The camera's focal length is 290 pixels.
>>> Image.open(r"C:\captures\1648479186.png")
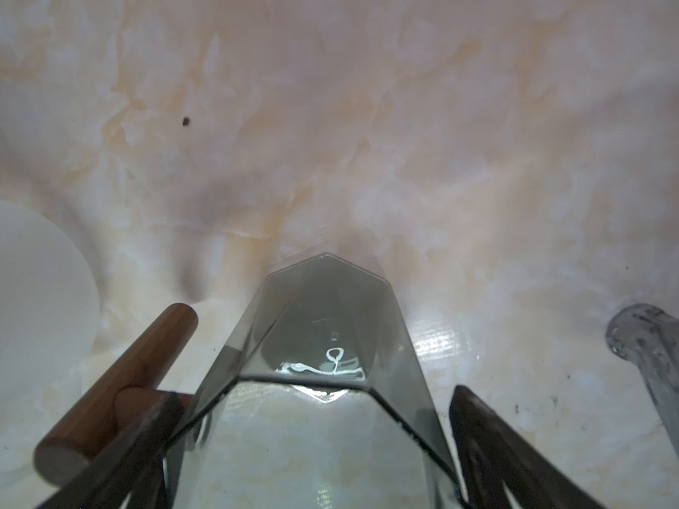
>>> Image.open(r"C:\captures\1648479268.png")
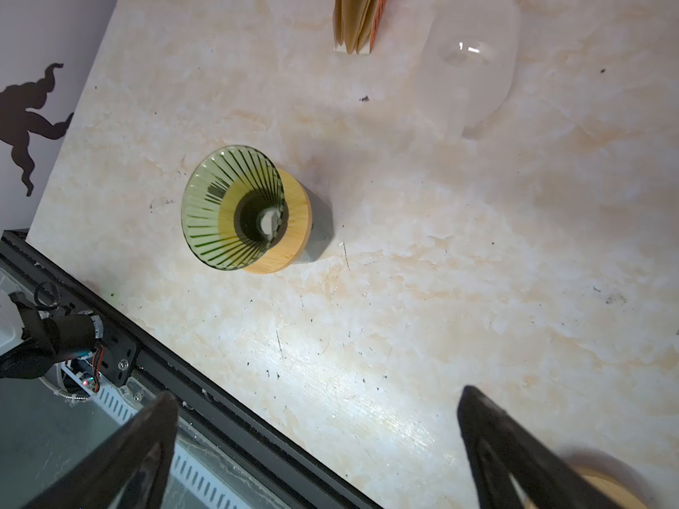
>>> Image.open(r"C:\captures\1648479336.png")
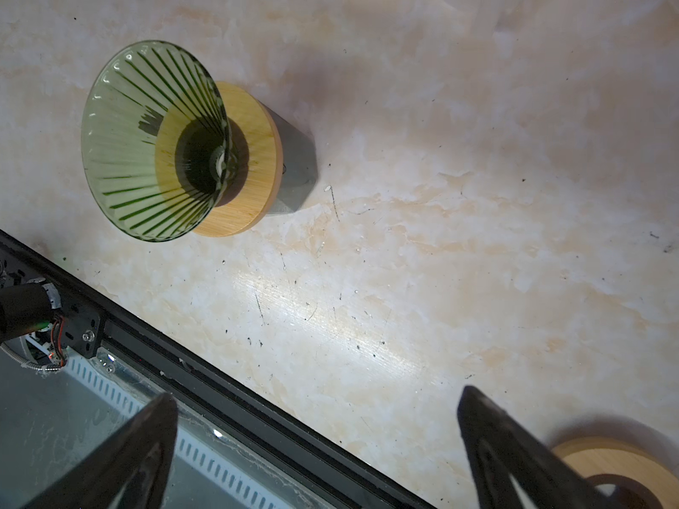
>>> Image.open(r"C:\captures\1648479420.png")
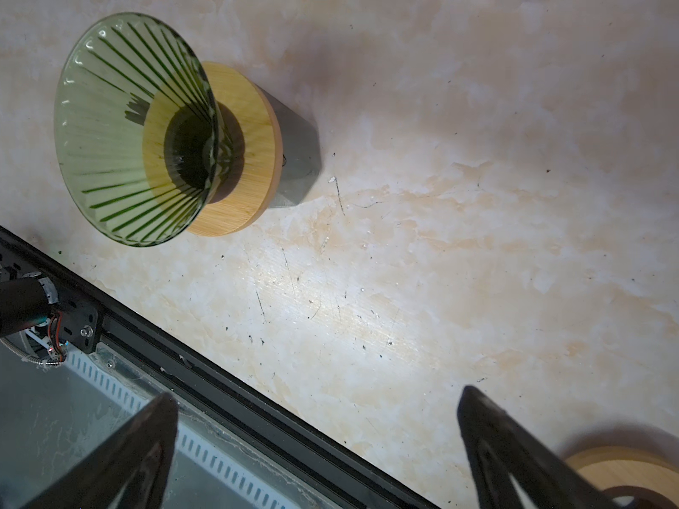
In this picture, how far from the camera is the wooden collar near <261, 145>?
It's roughly 163 millimeters from the lens.
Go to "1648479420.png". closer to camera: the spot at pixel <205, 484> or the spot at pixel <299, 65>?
The spot at pixel <299, 65> sits closer.
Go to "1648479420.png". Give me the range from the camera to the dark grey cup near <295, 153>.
Depth: 267 millimeters.
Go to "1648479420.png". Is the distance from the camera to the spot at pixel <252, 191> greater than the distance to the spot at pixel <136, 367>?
No.
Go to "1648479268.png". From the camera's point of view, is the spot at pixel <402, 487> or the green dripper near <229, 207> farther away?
It's the spot at pixel <402, 487>.
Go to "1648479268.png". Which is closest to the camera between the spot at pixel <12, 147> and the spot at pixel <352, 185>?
It's the spot at pixel <352, 185>.
